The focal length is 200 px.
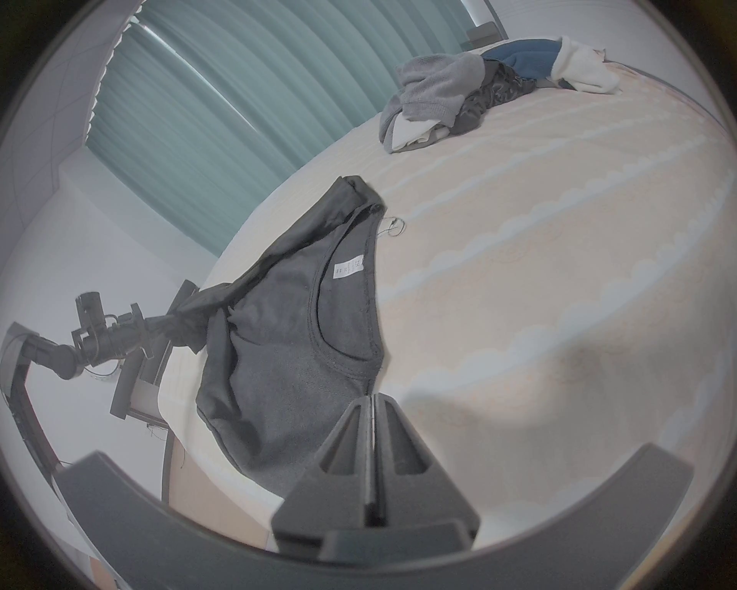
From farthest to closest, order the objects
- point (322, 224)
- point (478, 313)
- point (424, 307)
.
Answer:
point (322, 224) → point (424, 307) → point (478, 313)

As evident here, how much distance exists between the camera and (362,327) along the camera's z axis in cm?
14.6

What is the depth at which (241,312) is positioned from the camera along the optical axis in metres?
0.274

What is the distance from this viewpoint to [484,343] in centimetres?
9.5

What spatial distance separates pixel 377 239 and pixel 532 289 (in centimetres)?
14.3

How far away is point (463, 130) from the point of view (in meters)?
0.222

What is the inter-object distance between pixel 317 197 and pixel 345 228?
0.799ft

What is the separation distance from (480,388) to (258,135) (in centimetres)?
187.4

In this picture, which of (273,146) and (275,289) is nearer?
(275,289)

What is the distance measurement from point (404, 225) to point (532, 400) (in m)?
0.166

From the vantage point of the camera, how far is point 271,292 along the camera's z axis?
0.858 ft

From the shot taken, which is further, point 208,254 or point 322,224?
point 208,254

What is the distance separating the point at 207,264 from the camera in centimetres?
206.2

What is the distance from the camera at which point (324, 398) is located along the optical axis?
0.122m

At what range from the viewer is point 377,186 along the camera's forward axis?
26.2 cm

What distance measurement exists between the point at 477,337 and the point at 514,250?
0.206 feet

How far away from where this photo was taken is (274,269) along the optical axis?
290 millimetres

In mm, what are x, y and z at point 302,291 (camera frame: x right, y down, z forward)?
(-74, -4, 219)

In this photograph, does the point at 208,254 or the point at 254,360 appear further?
the point at 208,254

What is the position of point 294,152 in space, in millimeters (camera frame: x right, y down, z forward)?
(-569, -1113, 1292)

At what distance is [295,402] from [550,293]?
0.586ft

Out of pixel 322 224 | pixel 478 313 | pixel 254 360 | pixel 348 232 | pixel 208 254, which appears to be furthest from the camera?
pixel 208 254

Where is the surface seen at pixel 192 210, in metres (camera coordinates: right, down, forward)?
(-1.890, -0.911, 1.602)
